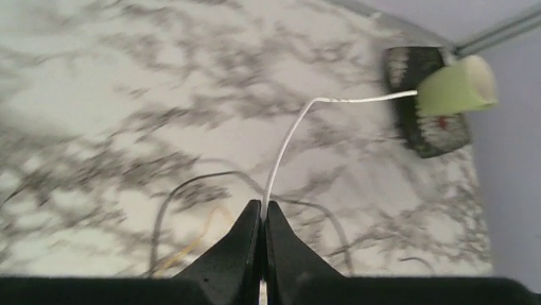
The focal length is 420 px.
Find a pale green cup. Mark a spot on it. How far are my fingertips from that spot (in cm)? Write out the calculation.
Where the fingertips would meet: pixel (250, 204), depth ≈ 15.0 cm
Pale green cup: pixel (463, 86), depth ≈ 64.8 cm
Ahead = object depth − fingertip depth = 64.8 − 15.0 = 49.8 cm
Right of the fingertips ≈ 31.2 cm
Down from the fingertips ≈ -12.4 cm
Straight-line distance = √(ahead² + right² + down²) = √(49.8² + 31.2² + (-12.4)²) = 60.1 cm
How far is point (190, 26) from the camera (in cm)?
49.5
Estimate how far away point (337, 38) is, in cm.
65.3
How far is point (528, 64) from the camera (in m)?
0.823
